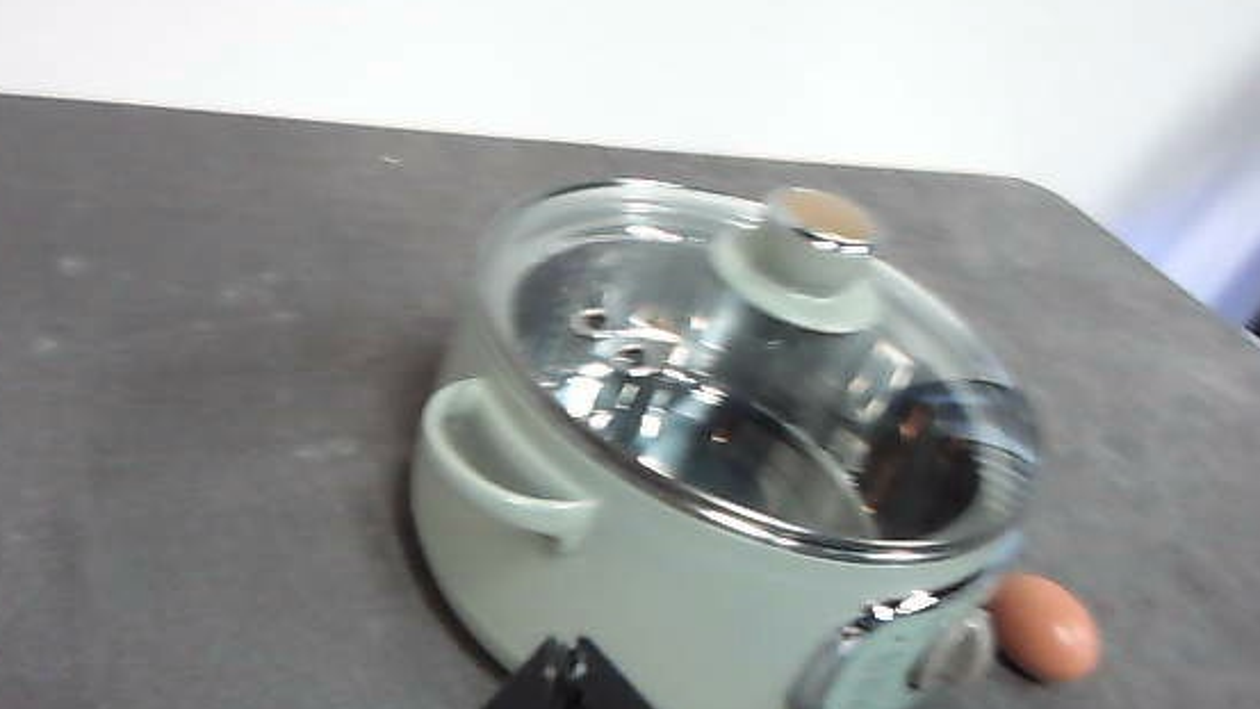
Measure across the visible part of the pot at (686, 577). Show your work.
True size: about 22.2 cm
Opposite edges: (437, 390), (1022, 537)
Apparent size = sqrt((1022 - 437)^2 + (537 - 390)^2) = 603 px
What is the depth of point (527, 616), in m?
0.381
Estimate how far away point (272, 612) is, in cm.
42.0
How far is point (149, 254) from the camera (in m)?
0.579
